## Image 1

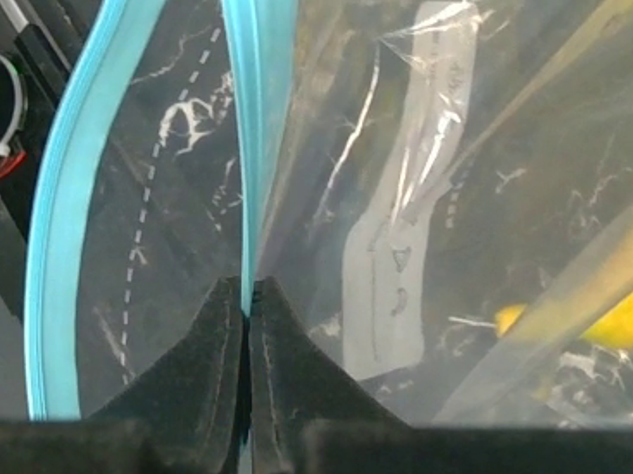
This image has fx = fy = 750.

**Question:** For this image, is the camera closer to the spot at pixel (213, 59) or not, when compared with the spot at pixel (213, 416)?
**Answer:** Nope.

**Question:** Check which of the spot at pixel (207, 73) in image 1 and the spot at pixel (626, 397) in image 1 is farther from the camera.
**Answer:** The spot at pixel (207, 73) in image 1.

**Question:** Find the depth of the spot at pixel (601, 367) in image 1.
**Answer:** About 31.7 cm.

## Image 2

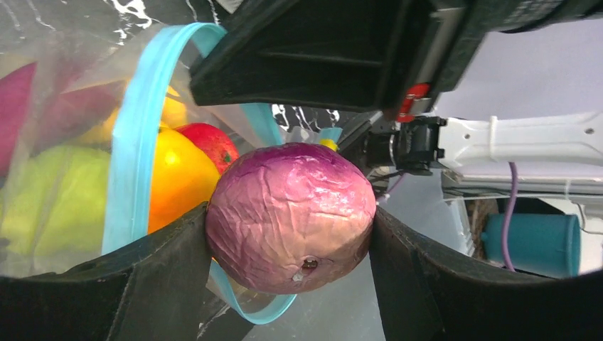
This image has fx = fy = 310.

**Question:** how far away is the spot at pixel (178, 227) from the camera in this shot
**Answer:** About 10.4 cm.

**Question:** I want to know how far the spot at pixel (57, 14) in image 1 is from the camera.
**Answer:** About 43.4 cm.

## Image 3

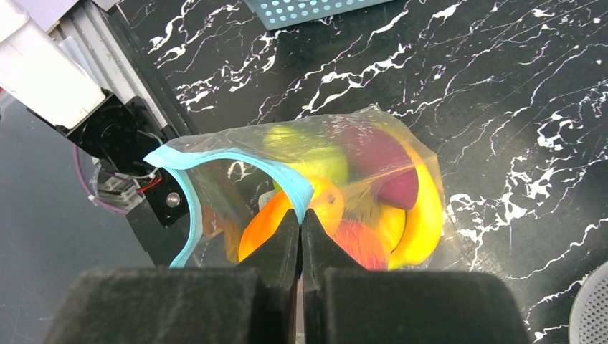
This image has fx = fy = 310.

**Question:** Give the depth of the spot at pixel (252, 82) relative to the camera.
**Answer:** About 42.8 cm.

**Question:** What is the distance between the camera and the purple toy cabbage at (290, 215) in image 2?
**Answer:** About 10.7 cm.

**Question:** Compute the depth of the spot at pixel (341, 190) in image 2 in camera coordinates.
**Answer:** About 11.5 cm.

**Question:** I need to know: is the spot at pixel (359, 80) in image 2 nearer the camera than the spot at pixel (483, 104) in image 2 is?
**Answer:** Yep.

